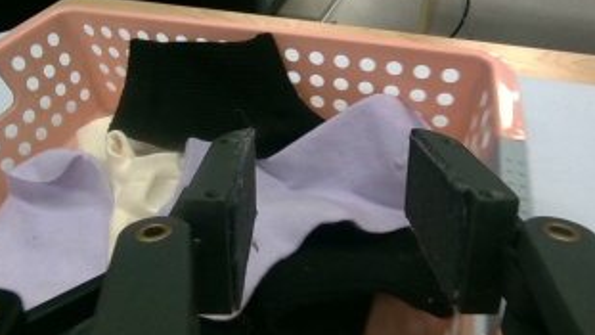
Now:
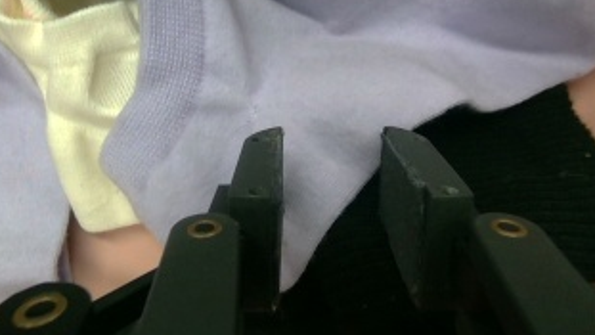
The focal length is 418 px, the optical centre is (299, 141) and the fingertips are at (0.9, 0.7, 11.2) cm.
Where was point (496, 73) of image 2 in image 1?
[380, 217]
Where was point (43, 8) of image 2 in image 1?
[131, 152]
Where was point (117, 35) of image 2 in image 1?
[170, 169]
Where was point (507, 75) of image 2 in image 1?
[385, 218]
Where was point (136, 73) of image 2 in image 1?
[174, 191]
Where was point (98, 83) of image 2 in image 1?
[151, 193]
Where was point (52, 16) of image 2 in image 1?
[136, 156]
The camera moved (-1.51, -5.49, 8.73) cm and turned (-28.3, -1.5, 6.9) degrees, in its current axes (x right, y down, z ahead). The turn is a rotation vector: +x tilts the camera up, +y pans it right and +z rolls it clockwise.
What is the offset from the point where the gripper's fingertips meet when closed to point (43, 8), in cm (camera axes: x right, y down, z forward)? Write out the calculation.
Match in image 1: (131, 152)
Lens distortion: small
Without the rotation = (131, 152) rotated by (28.3, 1.5, -6.9) degrees = (116, -45)
Shift in x = 116 - 43 = 73 px
Pixels from centre = 116 - 299 = -183 px
Depth = (focal length × move right - pixels from centre × move ahead) / shift = (418 × (-1.51) - (-183) × 8.73) / 73 = (-631.18 - (-1597.59)) / 73 = 966.41 / 73 = 13.2 cm
Right of the camera ≈ -8.2 cm
Down from the camera ≈ -4.3 cm
Offset = (right, down, depth) - fingertips = (-8.2, -4.3, 13.2) - (0.9, 0.7, 11.2) = (-9.1, -5.0, 2.0) cm
Between the fingers? no
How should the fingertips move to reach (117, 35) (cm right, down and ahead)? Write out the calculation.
Match in image 1: (170, 169)
Lens distortion: small
Without the rotation = (170, 169) rotated by (28.3, 1.5, -6.9) degrees = (163, -31)
Shift in y = -31 - 35 = -66 px
Pixels from centre = -31 - 141 = -172 px
Depth = (focal length × move down - pixels from centre × move ahead) / shift = (418 × (-5.49) - (-172) × 8.73) / (-66) = (-2294.82 - (-1501.56)) / (-66) = -793.26 / (-66) = 12.0 cm
Right of the camera = (x - centre x) × depth / focal length = (117 - 299) × 12.0 / 418 = -5.2 cm
Down from the camera = (y - centre y) × depth / focal length = (35 - 141) × 12.0 / 418 = -3.0 cm
Offset = (right, down, depth) - fingertips = (-5.2, -3.0, 12.0) - (0.9, 0.7, 11.2) = (-6.1, -3.7, 0.8) cm
Between the fingers? no
